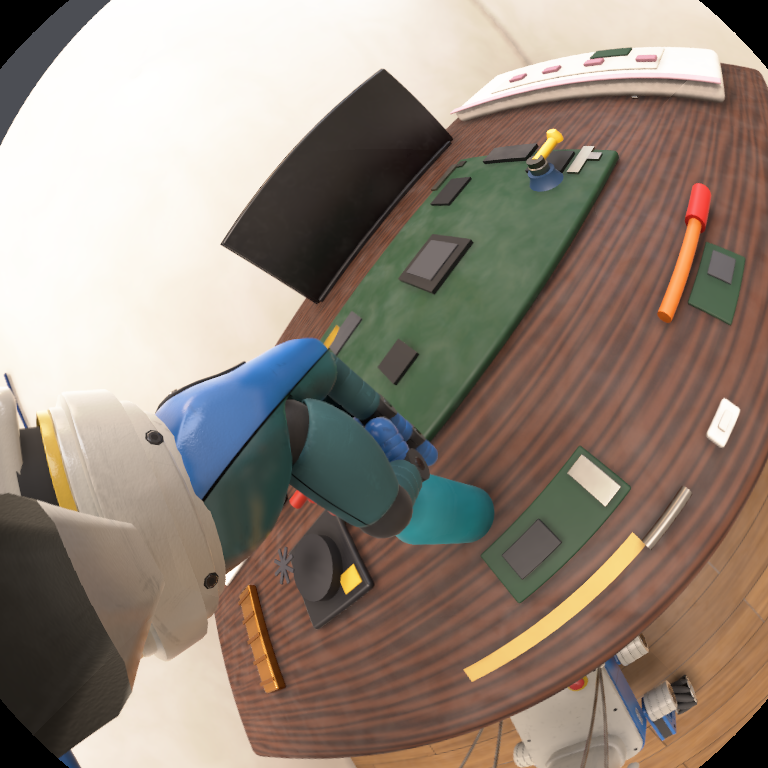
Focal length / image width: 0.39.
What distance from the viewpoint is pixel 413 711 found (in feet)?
0.577

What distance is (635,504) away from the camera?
157 millimetres

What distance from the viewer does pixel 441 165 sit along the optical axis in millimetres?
620

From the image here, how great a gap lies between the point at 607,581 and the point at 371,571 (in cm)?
25.3

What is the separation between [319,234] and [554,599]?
78.6cm

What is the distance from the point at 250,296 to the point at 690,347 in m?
1.240

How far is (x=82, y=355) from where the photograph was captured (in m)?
0.795

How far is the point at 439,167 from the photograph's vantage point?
62.2 cm

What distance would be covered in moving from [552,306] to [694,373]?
16.6 centimetres

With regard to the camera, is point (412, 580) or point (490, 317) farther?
point (490, 317)

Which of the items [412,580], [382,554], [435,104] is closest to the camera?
[412,580]

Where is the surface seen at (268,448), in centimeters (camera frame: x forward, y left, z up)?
(6.7, 2.8, -1.5)

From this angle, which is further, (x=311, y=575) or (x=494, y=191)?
(x=494, y=191)

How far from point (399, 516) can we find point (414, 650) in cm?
26.0

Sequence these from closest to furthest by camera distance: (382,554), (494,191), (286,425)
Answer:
(286,425) < (382,554) < (494,191)

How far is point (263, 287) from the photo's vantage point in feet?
3.514

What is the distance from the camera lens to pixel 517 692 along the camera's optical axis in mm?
136

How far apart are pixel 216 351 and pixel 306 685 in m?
1.164

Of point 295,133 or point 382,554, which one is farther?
point 295,133

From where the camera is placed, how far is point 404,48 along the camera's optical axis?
0.715m

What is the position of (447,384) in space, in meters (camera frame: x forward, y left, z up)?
(0.324, -0.070, -0.001)

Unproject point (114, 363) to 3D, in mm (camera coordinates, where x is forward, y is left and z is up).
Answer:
(891, 1126, 86)

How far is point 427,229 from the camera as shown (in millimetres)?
492
